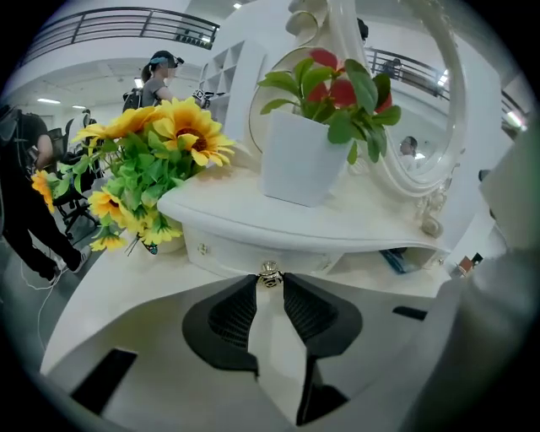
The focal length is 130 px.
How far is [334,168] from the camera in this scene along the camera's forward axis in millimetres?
93

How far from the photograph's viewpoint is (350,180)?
20.1 cm

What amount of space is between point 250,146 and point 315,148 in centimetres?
11.2

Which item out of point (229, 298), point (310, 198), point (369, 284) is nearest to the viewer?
point (229, 298)

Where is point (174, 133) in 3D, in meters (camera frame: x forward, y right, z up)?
(0.090, -0.088, 0.074)

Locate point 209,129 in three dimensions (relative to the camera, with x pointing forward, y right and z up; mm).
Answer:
(128, -71, 101)

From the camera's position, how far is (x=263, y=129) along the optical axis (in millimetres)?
143

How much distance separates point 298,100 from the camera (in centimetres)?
10.3

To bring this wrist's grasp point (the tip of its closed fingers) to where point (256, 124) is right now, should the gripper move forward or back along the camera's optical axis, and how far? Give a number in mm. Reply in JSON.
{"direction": "forward", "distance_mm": 32}

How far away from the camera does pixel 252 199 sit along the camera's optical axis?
0.10 meters

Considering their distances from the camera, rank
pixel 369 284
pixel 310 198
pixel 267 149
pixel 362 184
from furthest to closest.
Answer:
1. pixel 362 184
2. pixel 369 284
3. pixel 310 198
4. pixel 267 149

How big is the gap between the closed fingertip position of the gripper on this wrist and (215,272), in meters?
0.08

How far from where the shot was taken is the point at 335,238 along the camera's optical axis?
8.6 cm

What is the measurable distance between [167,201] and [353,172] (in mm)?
256

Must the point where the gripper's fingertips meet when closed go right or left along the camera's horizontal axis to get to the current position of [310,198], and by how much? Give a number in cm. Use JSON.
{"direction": "right", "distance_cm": 3.1}

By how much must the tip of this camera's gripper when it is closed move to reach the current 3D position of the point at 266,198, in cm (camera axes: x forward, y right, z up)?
(0.2, -1.1, 6.7)

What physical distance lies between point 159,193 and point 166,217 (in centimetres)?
2.1

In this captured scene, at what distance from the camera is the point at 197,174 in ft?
0.40

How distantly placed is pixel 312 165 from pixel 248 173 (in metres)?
0.09

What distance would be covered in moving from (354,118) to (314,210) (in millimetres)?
83

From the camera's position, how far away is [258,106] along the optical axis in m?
0.12

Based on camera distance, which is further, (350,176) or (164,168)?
(350,176)

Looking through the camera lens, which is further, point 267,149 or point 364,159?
point 364,159

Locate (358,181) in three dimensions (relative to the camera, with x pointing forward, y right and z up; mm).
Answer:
(202, 163, 59)

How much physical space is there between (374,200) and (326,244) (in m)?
0.23

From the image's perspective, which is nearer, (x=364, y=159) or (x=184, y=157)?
(x=184, y=157)

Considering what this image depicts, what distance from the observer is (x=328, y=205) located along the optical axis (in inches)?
5.48
